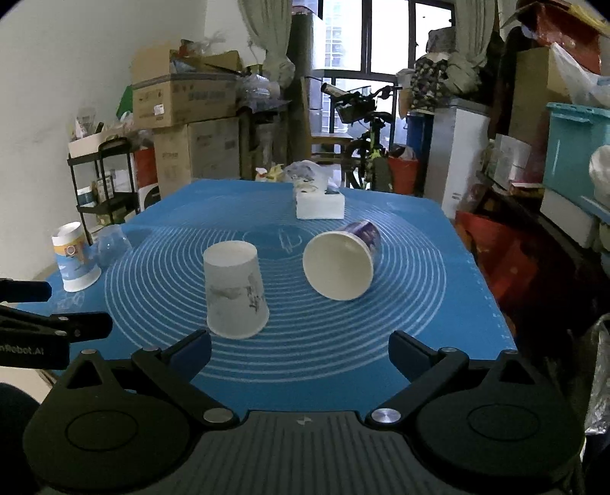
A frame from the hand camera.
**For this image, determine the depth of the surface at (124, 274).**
13.8in

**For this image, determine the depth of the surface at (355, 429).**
2.1in

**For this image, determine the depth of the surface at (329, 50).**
100.0in

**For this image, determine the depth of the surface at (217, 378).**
8.8in

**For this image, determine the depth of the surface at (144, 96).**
35.0in

